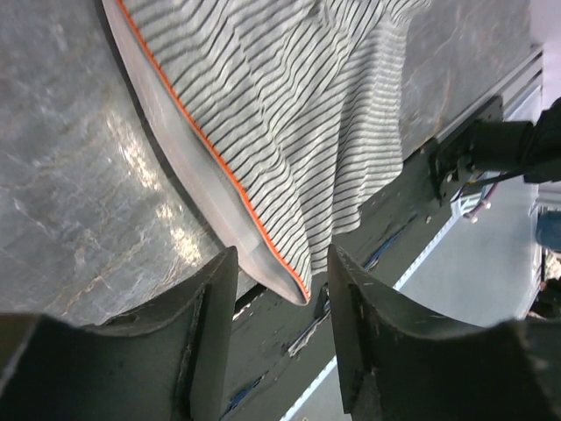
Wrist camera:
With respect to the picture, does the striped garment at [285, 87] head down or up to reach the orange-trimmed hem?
down
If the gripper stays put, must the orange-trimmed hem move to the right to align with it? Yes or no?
yes
